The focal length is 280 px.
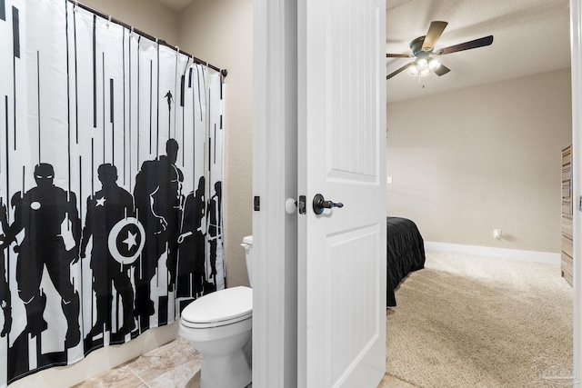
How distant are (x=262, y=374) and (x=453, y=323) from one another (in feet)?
5.65

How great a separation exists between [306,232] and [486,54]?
12.6ft

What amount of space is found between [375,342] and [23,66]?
6.84 feet

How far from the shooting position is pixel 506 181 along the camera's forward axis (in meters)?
4.15

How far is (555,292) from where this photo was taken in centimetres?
271

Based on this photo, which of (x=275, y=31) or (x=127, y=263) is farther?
(x=127, y=263)

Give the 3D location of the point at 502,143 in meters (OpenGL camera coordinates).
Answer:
(3.17, 0.76, -4.18)

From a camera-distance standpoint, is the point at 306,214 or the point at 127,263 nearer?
the point at 306,214

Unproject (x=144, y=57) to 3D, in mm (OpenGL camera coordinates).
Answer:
(-888, 825, -1688)

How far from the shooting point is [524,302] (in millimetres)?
2482

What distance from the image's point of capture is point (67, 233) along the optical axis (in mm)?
1389

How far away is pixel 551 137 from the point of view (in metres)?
3.85

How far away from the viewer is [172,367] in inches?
62.2

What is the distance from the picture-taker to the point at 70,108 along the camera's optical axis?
140 centimetres

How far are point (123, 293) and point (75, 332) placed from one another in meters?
0.26

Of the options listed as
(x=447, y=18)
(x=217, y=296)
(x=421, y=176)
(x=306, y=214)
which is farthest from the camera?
(x=421, y=176)

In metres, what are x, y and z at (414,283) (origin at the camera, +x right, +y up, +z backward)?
(1.31, -0.95, -2.96)

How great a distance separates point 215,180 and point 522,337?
2352mm

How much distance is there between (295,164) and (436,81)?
413 centimetres

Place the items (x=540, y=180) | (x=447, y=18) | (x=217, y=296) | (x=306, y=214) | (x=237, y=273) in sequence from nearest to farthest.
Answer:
1. (x=306, y=214)
2. (x=217, y=296)
3. (x=237, y=273)
4. (x=447, y=18)
5. (x=540, y=180)

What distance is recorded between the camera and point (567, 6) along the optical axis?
2477 millimetres

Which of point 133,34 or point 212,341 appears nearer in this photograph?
point 212,341

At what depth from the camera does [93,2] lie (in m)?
1.98
